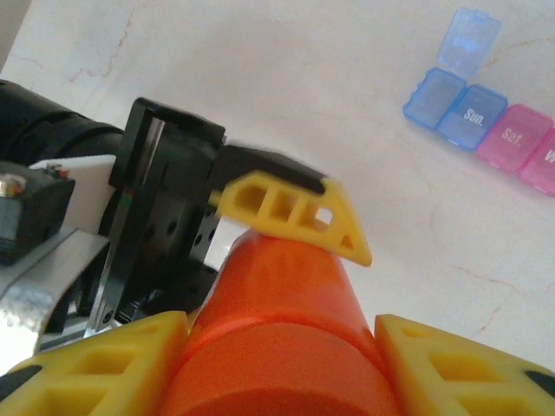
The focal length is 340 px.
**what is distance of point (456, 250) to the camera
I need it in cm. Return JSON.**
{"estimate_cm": 24.6}

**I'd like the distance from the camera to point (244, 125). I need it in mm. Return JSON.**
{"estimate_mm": 323}

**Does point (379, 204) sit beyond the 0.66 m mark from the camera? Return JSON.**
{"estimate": false}

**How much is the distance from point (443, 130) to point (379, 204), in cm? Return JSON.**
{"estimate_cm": 7.1}

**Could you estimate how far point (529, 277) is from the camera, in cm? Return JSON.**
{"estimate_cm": 22.8}

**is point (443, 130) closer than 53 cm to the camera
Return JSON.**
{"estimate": true}

